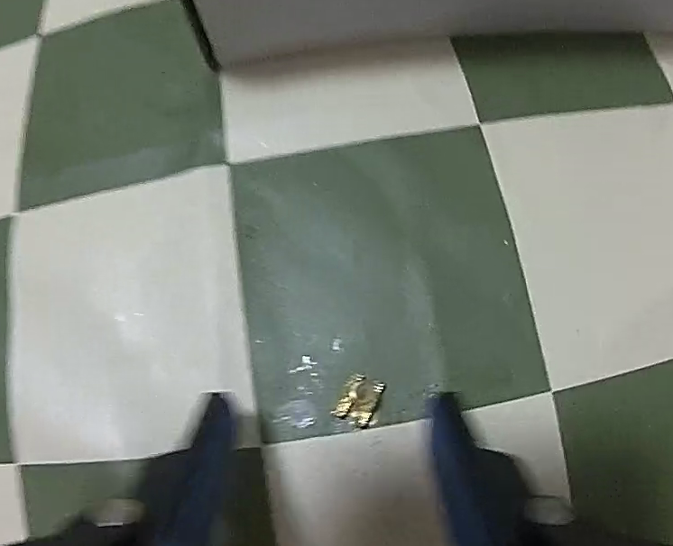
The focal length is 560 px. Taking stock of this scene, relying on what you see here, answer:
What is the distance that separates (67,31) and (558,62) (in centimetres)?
18.3

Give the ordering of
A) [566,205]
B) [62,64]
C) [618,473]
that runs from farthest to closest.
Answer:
[62,64], [566,205], [618,473]

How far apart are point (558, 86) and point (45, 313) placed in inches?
6.94

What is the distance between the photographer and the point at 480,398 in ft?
0.448

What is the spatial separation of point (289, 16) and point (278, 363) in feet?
0.331

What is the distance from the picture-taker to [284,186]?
0.157 meters

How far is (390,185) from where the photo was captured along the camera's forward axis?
0.155 metres

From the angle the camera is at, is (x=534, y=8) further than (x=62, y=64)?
No

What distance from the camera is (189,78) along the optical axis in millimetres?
171

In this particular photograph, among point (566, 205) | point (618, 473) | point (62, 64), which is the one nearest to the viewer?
point (618, 473)

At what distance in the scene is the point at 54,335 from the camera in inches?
5.82

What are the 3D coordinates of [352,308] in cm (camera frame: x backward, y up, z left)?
(-14.5, -0.9, -0.4)

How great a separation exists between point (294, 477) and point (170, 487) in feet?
0.180

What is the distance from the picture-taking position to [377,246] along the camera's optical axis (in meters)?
0.150

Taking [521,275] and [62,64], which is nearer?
[521,275]

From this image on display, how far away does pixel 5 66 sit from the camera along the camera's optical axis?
18.2 centimetres

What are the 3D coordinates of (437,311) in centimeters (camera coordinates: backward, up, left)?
(-14.4, -1.0, -2.7)

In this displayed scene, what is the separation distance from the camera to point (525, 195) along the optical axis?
0.499ft

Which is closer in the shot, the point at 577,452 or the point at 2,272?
the point at 577,452

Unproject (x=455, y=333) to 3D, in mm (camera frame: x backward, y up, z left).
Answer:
(-142, -16, -31)

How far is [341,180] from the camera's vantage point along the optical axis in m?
0.156

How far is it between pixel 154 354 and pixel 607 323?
4.92 inches

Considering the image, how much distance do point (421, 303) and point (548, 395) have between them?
4.2cm
